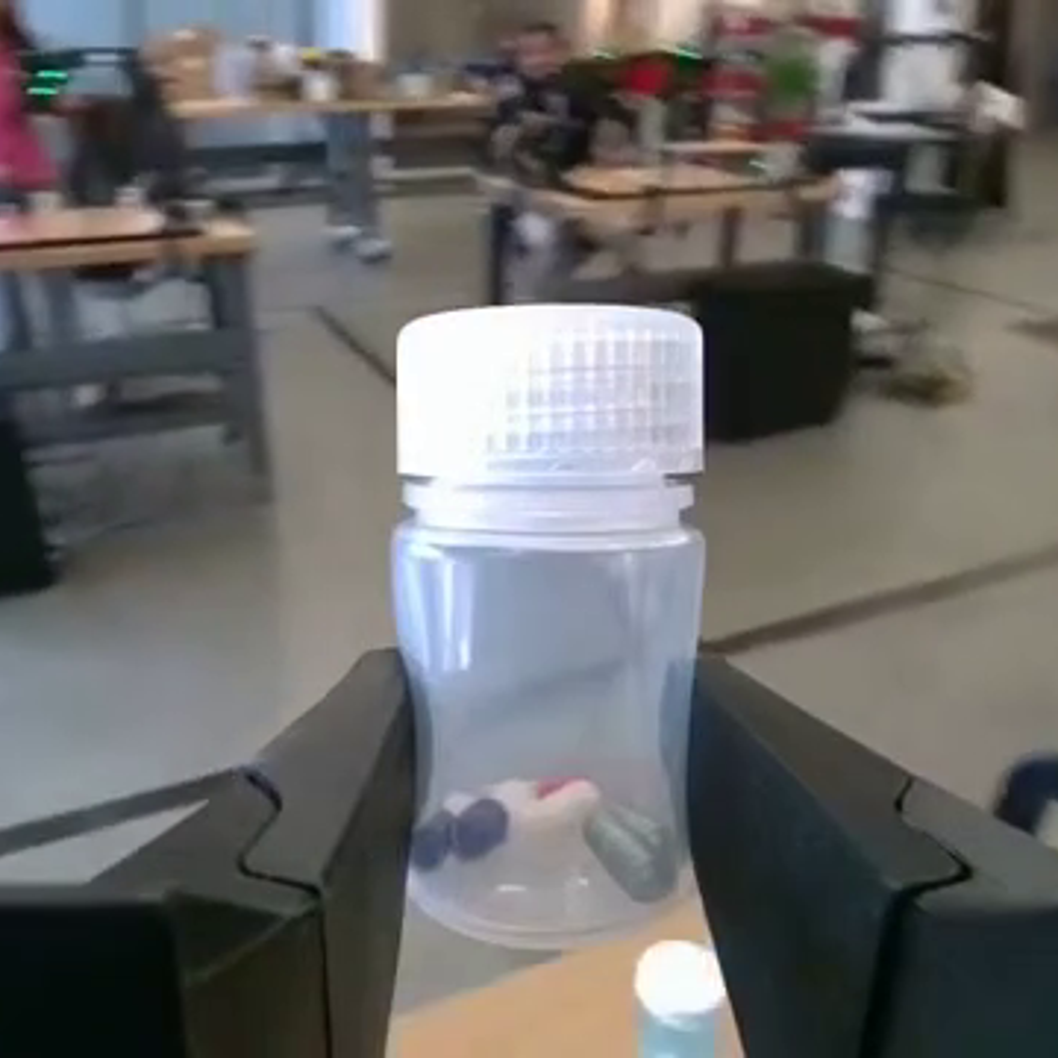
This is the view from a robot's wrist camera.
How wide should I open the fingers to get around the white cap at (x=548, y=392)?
1.6 cm, roughly.
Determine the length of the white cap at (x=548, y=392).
My estimate is 3.1 cm.
